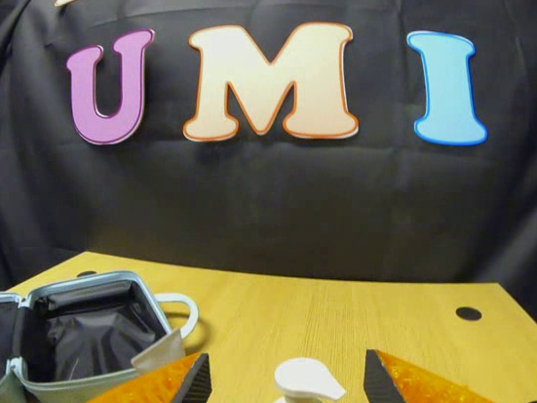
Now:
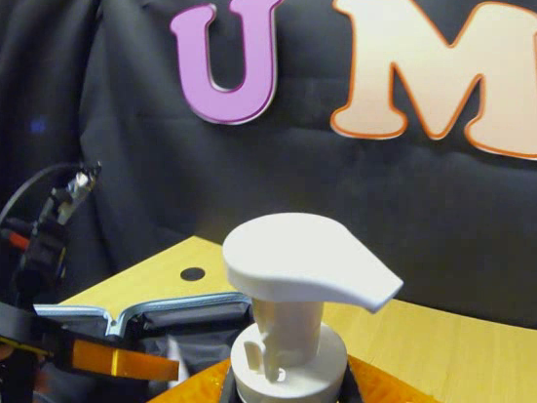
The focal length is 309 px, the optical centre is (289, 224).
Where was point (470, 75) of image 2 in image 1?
[285, 83]
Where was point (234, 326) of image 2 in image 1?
[121, 301]
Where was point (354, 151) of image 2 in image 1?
[203, 152]
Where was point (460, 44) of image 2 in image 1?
[279, 61]
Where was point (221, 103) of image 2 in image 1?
[102, 128]
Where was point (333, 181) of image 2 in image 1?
[188, 179]
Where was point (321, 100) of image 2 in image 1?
[176, 116]
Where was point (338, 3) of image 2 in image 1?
[193, 40]
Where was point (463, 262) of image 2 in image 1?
[303, 230]
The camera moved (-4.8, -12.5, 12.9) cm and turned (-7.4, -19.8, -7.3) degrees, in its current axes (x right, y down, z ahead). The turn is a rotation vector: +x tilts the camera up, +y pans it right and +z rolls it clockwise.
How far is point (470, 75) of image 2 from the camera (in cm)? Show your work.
In image 1: (285, 83)
Lens distortion: too large to triangulate
Depth by eye: about 36.3 cm
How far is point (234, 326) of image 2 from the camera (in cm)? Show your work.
In image 1: (121, 301)
Lens distortion: too large to triangulate
Depth by eye: about 47.7 cm
